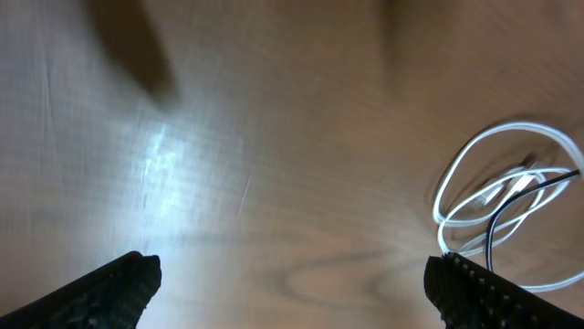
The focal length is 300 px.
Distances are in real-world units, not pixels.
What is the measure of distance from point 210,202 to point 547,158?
26.4cm

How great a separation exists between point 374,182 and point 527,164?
0.144 metres

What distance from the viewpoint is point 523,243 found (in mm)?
315

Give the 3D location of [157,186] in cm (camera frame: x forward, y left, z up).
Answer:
(14.3, 6.6, -1.1)

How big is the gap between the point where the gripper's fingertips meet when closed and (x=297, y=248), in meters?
0.108

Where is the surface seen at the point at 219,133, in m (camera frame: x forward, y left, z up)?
(0.138, 0.035, 0.014)

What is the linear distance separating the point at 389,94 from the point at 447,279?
97mm

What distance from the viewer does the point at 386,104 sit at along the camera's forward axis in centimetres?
15.9

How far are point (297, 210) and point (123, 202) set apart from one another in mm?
93

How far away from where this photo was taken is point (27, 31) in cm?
9.7

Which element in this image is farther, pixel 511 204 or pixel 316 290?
pixel 511 204

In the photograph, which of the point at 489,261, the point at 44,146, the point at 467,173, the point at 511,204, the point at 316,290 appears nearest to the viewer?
the point at 44,146

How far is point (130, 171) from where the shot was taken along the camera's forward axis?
0.135 m

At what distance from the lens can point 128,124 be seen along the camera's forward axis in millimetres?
123

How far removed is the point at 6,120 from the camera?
109 mm

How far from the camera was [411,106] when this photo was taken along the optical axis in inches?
6.47

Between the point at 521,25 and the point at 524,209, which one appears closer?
the point at 521,25

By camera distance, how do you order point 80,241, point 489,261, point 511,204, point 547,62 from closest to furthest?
point 80,241, point 547,62, point 511,204, point 489,261

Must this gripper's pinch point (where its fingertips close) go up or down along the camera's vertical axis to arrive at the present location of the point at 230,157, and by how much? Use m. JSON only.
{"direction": "up", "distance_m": 0.037}

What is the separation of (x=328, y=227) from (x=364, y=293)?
107 mm

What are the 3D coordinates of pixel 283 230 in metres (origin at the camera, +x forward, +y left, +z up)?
(0.187, 0.007, -0.041)

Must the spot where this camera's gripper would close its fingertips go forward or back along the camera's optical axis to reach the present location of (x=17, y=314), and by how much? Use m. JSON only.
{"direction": "back", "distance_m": 0.037}

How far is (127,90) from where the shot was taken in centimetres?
11.6

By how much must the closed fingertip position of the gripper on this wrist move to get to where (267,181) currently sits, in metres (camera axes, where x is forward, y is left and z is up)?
(0.067, 0.013, 0.025)

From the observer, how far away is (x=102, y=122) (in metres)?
0.119

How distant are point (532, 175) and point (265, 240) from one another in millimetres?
227

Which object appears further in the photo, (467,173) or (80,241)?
(467,173)
